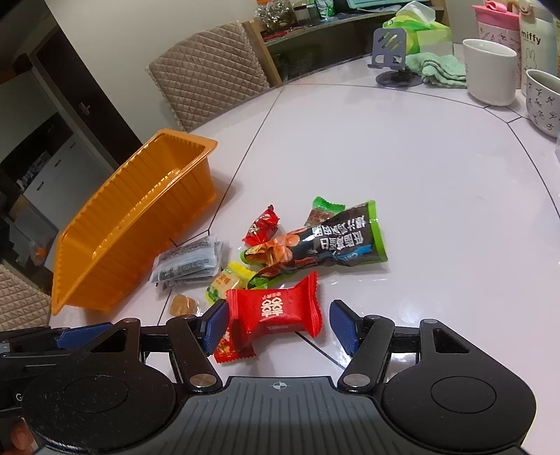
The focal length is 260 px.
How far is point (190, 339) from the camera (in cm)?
7.8
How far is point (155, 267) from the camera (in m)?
0.249
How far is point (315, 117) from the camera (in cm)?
35.3
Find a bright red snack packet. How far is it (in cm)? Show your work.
Location: (263, 228)
Opposite edges: (248, 244), (276, 215)
Size in the image = √((276 - 248)² + (244 - 215)²) = 40 px
Actual size ≈ 3.6 cm
Depth = focal length × actual size / size in the image = 260 × 3.6 / 40 = 23.4 cm
